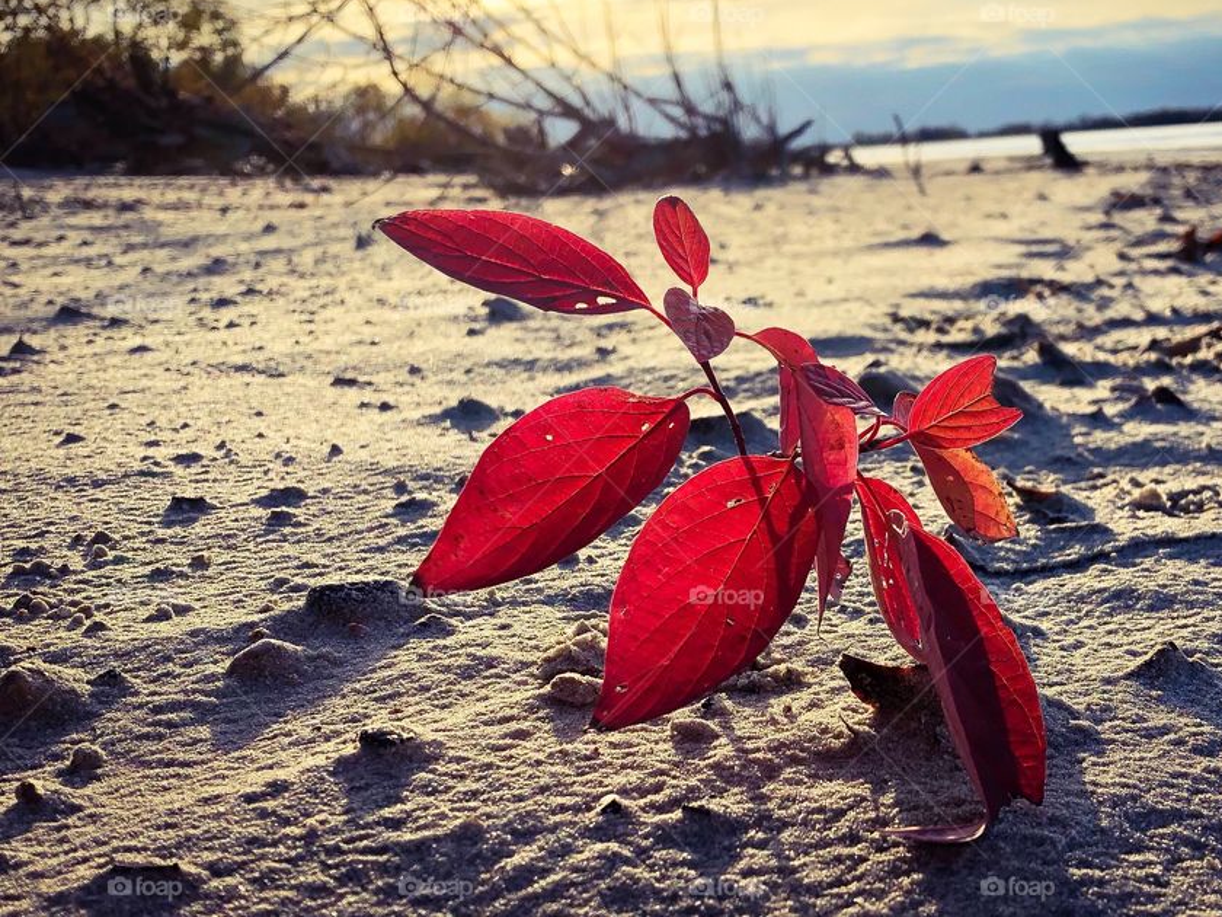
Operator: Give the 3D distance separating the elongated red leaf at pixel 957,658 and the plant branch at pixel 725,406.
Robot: Roughly 6.2 centimeters.
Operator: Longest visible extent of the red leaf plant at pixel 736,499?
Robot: I'd put the red leaf plant at pixel 736,499 at 14.8 centimeters.
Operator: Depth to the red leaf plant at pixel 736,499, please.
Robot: Somewhere near 32.7 centimeters.
